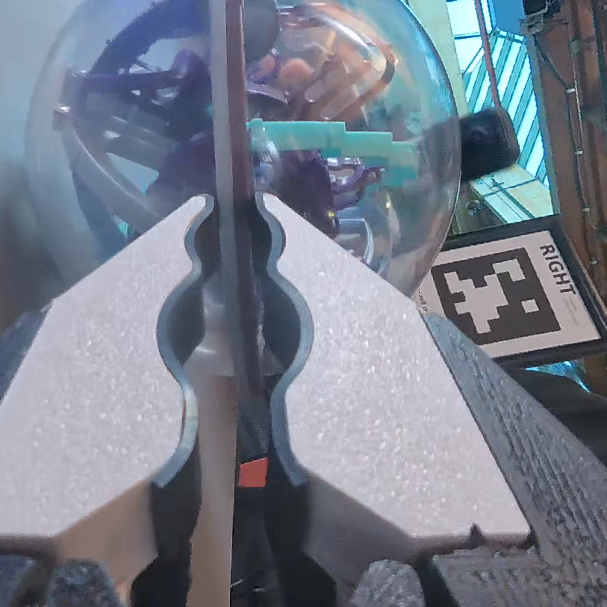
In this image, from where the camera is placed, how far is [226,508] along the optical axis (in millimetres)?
340

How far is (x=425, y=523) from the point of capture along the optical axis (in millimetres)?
69

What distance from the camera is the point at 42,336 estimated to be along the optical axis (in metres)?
0.087

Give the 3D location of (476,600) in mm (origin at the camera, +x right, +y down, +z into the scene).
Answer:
(16, 29, 64)

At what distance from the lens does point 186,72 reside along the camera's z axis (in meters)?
0.152

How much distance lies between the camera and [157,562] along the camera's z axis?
235 mm

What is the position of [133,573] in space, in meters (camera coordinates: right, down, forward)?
(-0.021, 0.033, 0.075)

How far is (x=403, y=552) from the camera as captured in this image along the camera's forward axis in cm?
6.8

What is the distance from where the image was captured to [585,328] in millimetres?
926

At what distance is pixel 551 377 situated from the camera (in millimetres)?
590

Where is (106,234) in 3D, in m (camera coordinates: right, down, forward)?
(-0.054, -0.020, 0.158)

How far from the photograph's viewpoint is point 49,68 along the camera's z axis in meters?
0.157
